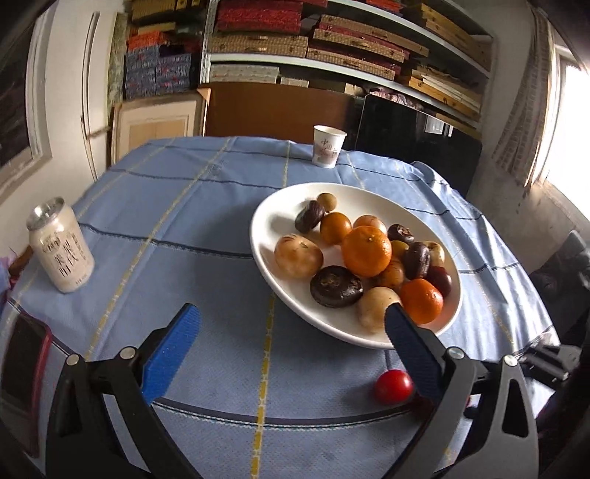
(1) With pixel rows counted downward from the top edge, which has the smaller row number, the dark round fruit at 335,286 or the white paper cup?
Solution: The white paper cup.
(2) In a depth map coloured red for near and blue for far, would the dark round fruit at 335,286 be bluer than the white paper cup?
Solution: No.
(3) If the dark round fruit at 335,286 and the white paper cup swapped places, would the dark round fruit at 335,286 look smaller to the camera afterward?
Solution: Yes.
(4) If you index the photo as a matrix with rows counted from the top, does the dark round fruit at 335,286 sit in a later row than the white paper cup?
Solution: Yes.
